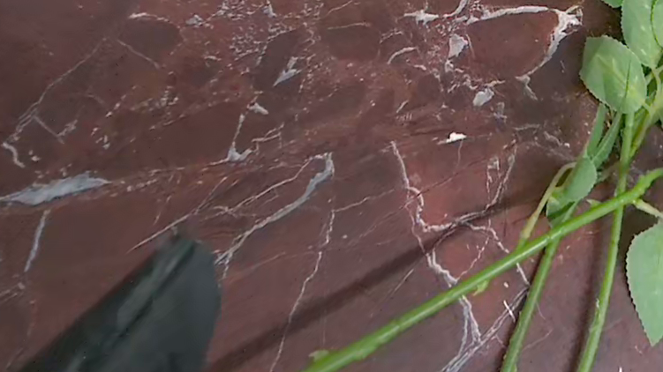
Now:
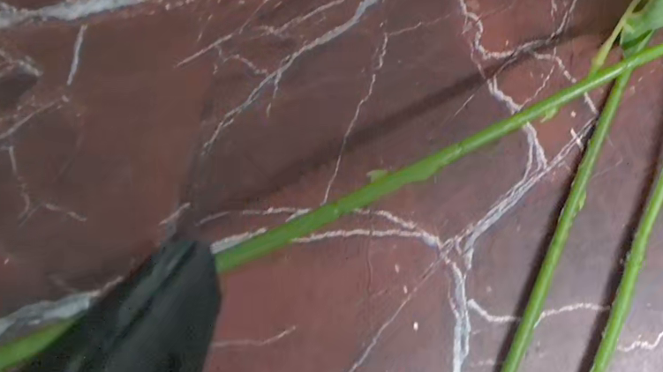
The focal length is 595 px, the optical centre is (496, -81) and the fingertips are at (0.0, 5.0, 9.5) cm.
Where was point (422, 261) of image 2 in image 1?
out of view
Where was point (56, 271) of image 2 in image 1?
out of view
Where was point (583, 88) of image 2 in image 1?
[515, 258]
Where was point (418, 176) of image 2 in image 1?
[358, 355]
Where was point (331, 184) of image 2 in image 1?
[274, 367]
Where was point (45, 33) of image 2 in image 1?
[9, 218]
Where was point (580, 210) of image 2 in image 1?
out of view
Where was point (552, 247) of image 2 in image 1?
out of view
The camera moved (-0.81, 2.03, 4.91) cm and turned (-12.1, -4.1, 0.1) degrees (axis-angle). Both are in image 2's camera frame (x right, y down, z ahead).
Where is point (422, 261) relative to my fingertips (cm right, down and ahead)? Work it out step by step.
In image 1: out of view, so can't triangulate
Estimated depth ≈ 23.6 cm
Right of the camera ≈ -2.9 cm
Down from the camera ≈ 12.7 cm
Offset = (right, down, depth) − fingertips = (-2.9, 12.7, 23.6) − (0.0, 5.0, 9.5) = (-2.9, 7.7, 14.1) cm
If I closed now, would that point be between the fingertips? no
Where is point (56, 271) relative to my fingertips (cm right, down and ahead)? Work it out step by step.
In image 1: out of view, so can't triangulate
Estimated depth ≈ 21.3 cm
Right of the camera ≈ -15.8 cm
Down from the camera ≈ 11.8 cm
Offset = (right, down, depth) − fingertips = (-15.8, 11.8, 21.3) − (0.0, 5.0, 9.5) = (-15.8, 6.8, 11.8) cm
If I closed now, would that point be between the fingertips? no
